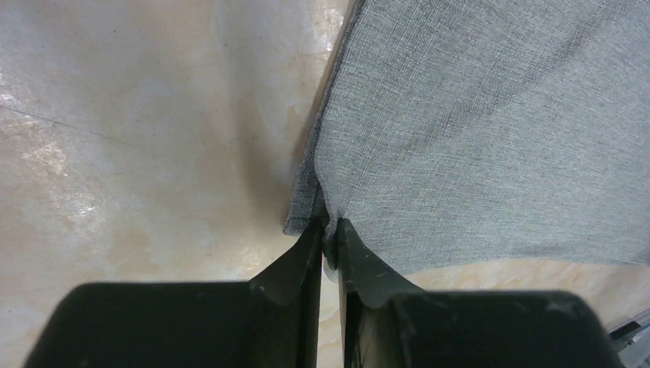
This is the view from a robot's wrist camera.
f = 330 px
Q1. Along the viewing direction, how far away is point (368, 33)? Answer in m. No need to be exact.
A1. 0.12 meters.

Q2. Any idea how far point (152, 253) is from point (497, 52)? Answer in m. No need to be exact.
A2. 0.17 meters.

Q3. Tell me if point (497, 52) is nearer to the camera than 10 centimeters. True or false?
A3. False.

